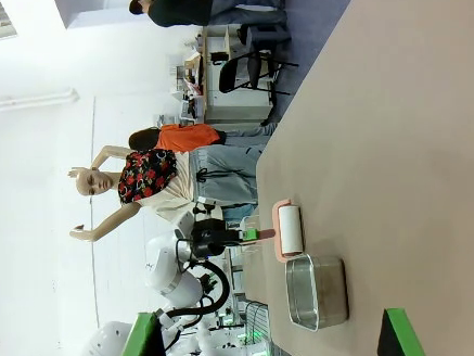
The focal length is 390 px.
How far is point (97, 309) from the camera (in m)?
4.40
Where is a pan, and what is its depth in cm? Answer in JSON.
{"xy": [317, 290], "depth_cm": 59.3}
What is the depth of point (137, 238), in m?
4.64
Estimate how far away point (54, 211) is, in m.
4.36
